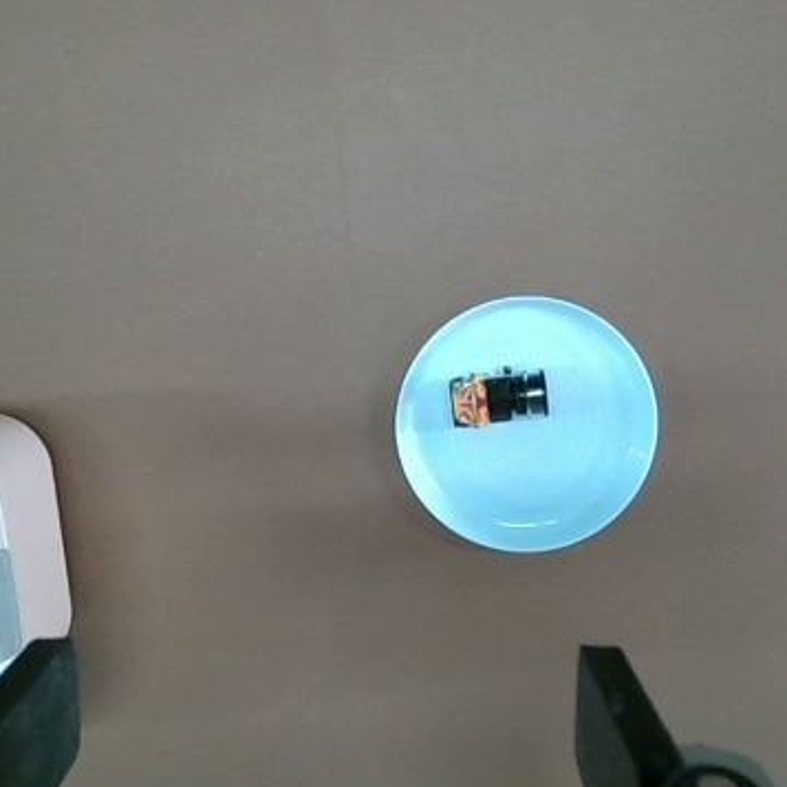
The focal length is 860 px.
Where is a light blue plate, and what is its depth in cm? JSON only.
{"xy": [525, 483], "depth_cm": 62.2}
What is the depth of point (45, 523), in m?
0.605
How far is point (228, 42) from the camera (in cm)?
60.1
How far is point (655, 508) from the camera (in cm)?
62.2
